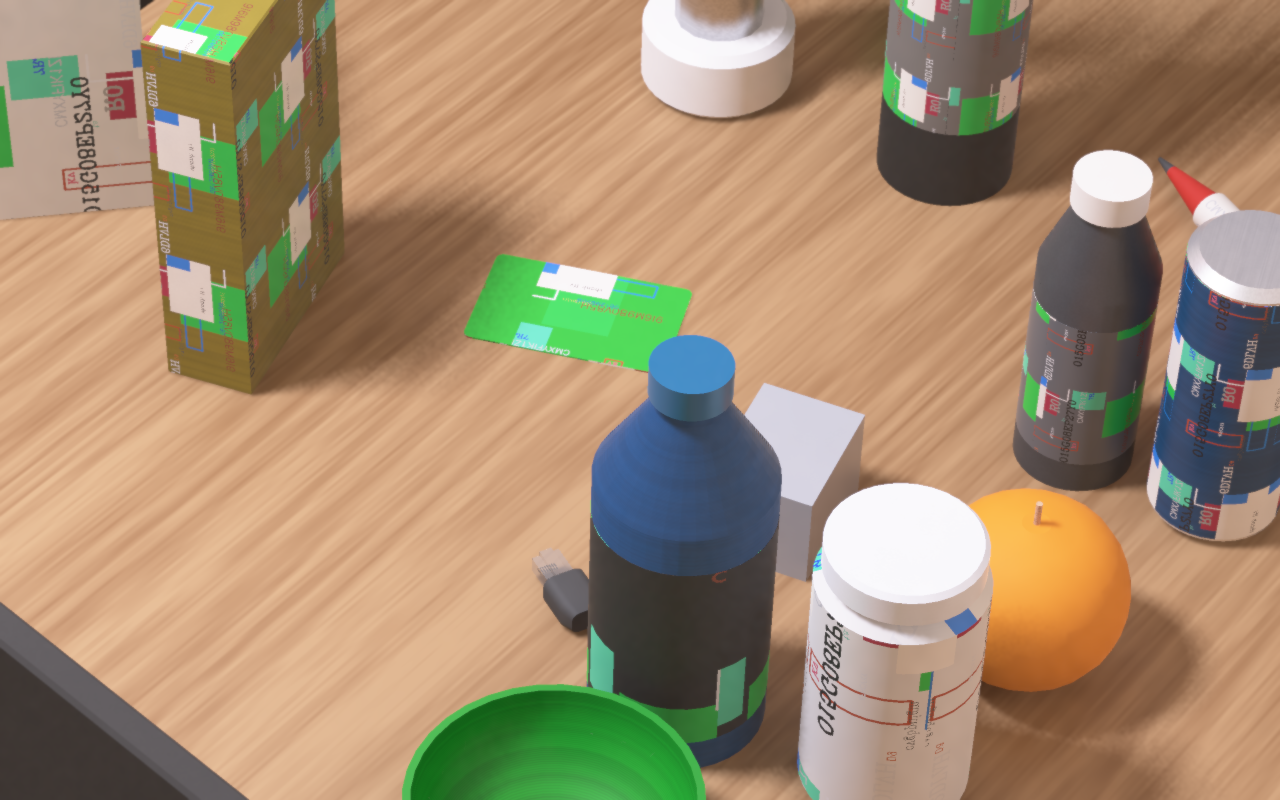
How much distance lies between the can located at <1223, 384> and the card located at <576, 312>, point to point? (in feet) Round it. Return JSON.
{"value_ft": 1}

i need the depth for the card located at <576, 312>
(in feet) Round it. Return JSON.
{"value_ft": 5}

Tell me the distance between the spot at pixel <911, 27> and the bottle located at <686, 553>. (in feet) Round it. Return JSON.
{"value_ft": 1}

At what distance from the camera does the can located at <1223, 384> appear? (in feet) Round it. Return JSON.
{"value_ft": 5}

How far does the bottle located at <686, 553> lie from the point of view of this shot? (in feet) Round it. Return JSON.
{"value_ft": 4}

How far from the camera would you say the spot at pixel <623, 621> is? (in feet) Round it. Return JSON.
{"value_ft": 4}

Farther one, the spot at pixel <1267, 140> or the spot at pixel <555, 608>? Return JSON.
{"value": "spot at pixel <1267, 140>"}

